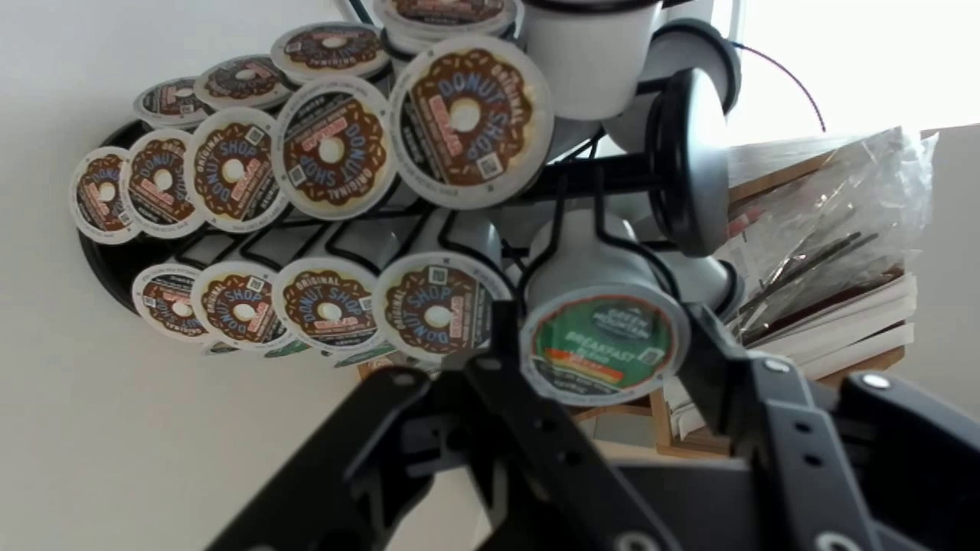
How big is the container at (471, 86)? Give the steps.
Actual span ≈ 5.1 cm
Opposite edges: (454, 38), (489, 205)
Apparent span = √((489 − 454)² + (205 − 38)²) = 171 px
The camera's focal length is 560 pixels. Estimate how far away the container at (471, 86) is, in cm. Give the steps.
Distance = focal length × actual span ÷ apparent span = 560 × 5.1 ÷ 171 = 16.7 cm
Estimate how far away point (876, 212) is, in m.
0.359
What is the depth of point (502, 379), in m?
0.117
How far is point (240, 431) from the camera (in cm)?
41.2
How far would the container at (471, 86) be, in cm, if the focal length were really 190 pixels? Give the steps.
Distance = focal length × actual span ÷ apparent span = 190 × 5.1 ÷ 171 = 5.7 cm
